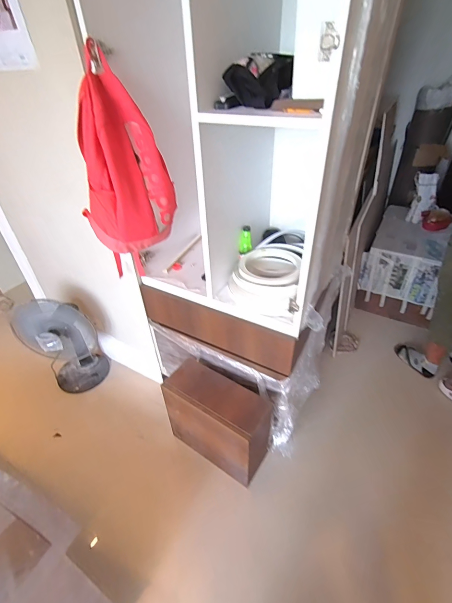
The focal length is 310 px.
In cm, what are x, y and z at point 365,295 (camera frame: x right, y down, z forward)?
(96.3, -3.8, 212.7)

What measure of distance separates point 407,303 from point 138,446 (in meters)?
1.819

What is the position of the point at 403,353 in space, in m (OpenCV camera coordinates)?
(1.052, 0.306, 1.833)

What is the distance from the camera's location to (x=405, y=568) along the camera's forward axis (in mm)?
1063

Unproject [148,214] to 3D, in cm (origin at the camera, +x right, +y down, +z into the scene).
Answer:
(-25.2, -28.0, 99.7)

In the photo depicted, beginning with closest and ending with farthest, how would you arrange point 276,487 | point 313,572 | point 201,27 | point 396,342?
1. point 201,27
2. point 313,572
3. point 276,487
4. point 396,342

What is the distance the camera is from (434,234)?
2.028m

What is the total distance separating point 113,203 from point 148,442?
1.173 meters

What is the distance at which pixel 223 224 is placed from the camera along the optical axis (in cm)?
112.0

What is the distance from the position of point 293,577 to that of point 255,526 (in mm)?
193

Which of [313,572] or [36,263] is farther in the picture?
[36,263]

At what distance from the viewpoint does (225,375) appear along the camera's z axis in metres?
1.374

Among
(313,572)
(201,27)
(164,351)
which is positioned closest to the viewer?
(201,27)

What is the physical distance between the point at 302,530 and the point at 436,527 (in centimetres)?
49.6

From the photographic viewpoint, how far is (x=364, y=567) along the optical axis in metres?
1.077

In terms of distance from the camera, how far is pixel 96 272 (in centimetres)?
154.0

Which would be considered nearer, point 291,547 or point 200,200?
point 200,200

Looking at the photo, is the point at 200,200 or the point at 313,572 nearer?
the point at 200,200

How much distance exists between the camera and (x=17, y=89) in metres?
1.026

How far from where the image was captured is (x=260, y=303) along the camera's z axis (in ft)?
3.748

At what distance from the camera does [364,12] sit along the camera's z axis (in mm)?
602

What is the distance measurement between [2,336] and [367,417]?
240.1cm

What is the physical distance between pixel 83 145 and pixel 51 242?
82.0 centimetres
